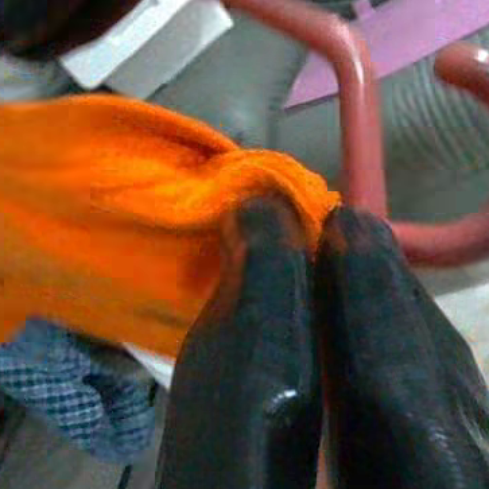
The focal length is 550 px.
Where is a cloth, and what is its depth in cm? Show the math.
Position in the image: (103, 410)
Edge pixels: (48, 420), (90, 355)
Size in pixels = sqrt((90 - 48)^2 + (420 - 355)^2) = 77 px
Actual size: about 13.0 cm
Depth = focal length * actual size / size in pixels = 550 * 13.0 / 77 = 92.9 cm
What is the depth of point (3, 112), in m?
0.14
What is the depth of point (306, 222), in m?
0.09
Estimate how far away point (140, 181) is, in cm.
11.7
